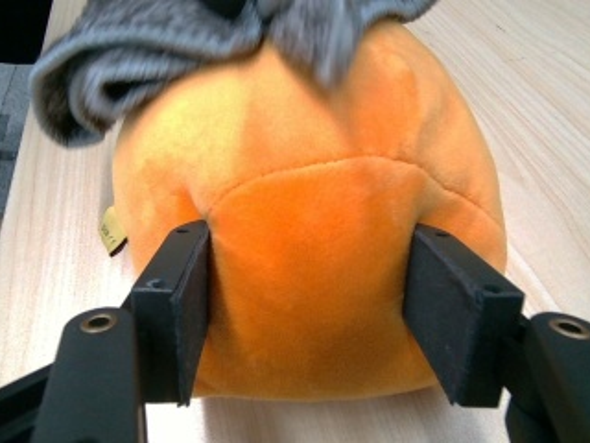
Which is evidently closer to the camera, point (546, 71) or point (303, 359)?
point (303, 359)

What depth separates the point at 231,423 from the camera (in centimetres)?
13.4

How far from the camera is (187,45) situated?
0.083m

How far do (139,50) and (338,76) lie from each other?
50 millimetres

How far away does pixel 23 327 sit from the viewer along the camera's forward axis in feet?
0.492

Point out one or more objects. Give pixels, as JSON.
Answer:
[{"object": "small yellow tag", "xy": [111, 227]}]

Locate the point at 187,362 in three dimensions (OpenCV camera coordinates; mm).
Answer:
(-20, 26, 71)

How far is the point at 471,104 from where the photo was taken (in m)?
0.257

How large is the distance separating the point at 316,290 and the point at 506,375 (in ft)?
0.121

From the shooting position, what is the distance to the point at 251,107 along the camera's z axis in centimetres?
8.2

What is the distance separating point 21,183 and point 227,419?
0.160 meters

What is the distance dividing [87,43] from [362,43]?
7.5cm

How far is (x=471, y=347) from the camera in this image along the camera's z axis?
71 mm

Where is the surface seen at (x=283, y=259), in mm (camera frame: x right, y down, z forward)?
(-3, 8, 84)

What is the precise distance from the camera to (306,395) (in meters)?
0.098

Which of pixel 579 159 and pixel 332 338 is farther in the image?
pixel 579 159

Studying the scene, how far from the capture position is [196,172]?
85 mm

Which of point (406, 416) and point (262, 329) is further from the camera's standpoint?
point (406, 416)
